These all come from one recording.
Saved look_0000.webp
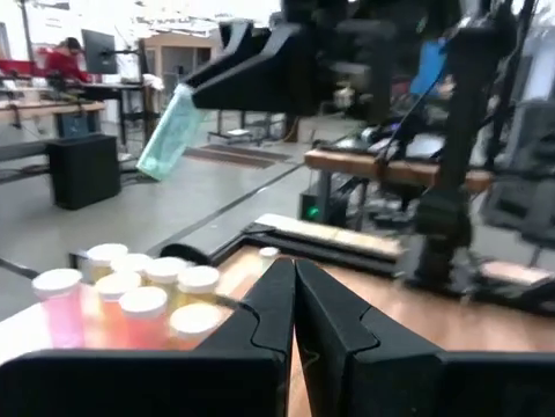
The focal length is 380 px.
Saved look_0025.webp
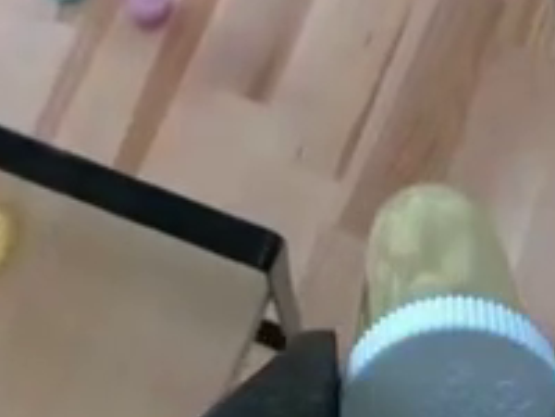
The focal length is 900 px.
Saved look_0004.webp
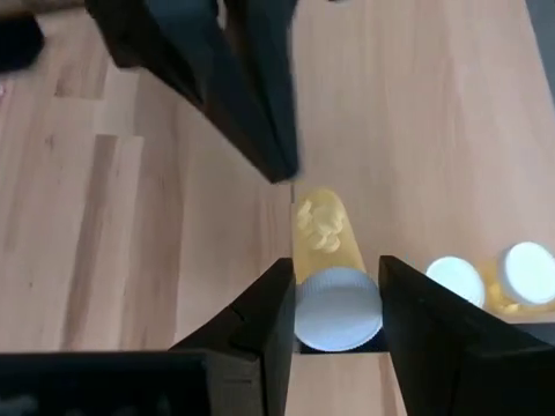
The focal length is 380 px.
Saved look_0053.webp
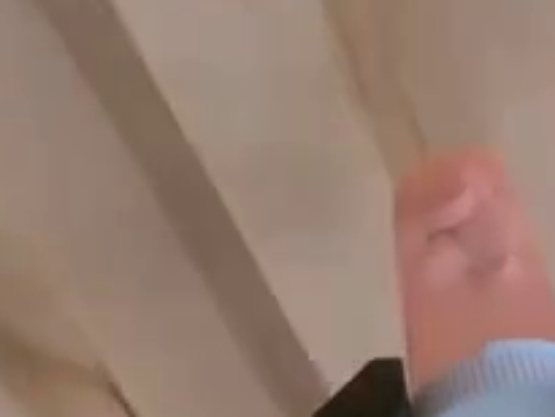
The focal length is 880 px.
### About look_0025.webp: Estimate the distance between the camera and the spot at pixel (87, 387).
The spot at pixel (87, 387) has a depth from the camera of 0.9 ft.

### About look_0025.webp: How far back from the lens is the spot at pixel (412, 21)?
The distance from the camera to the spot at pixel (412, 21) is 1.4 ft.

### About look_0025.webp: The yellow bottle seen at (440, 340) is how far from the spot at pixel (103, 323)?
In the real scene, the spot at pixel (103, 323) and the yellow bottle seen at (440, 340) are separated by 0.6 ft, point to point.

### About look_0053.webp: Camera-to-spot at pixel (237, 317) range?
From the lens, the spot at pixel (237, 317) is about 0.7 ft away.

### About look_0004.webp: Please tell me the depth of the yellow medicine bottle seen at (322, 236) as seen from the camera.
The yellow medicine bottle seen at (322, 236) lies at roughly 0.4 ft from the camera.

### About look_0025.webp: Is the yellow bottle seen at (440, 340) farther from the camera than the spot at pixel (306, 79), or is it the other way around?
Comparing the yellow bottle seen at (440, 340) with the spot at pixel (306, 79), the object at greater depth is the spot at pixel (306, 79).

